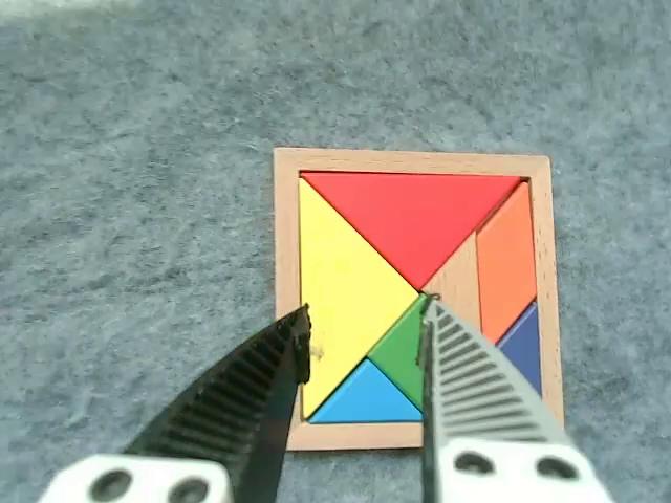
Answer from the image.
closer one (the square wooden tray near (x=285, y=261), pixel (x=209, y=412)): pixel (x=209, y=412)
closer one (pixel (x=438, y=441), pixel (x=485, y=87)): pixel (x=438, y=441)
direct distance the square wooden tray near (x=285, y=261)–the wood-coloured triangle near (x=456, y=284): 7.2 cm
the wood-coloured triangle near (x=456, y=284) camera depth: 19.8 cm
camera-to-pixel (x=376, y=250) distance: 19.5 cm
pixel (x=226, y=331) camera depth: 19.4 cm
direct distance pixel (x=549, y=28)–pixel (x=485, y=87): 4.3 cm
